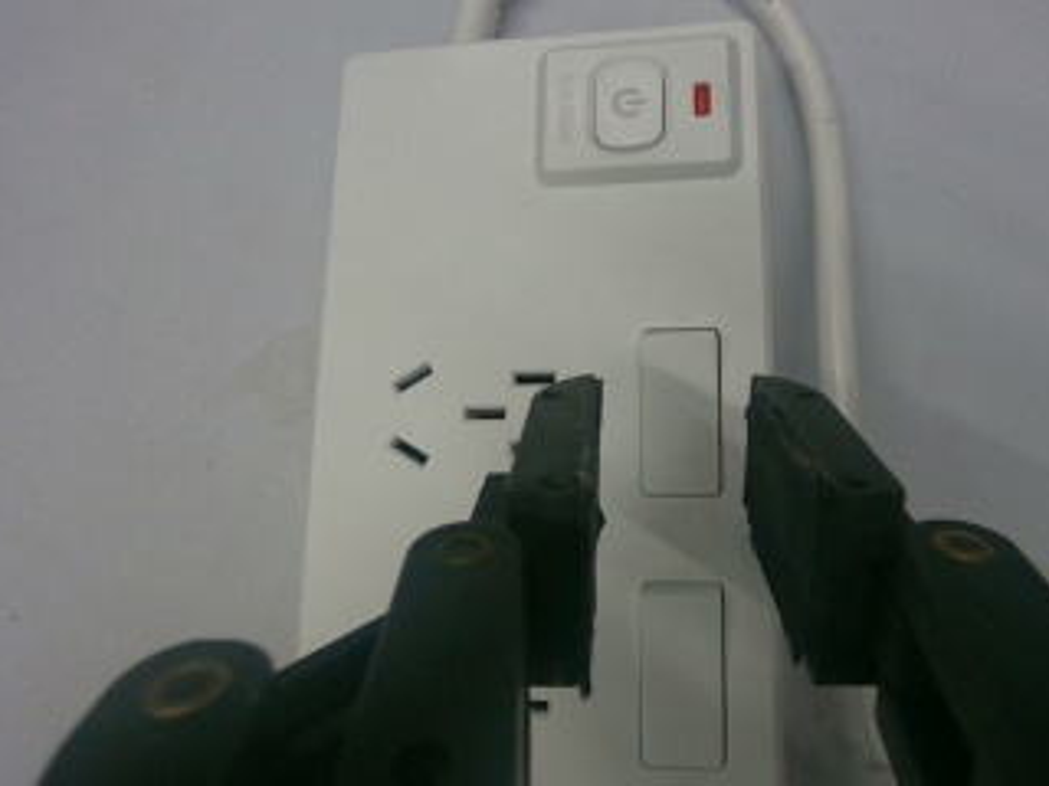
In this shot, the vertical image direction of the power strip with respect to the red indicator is down.
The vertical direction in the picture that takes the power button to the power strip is down.
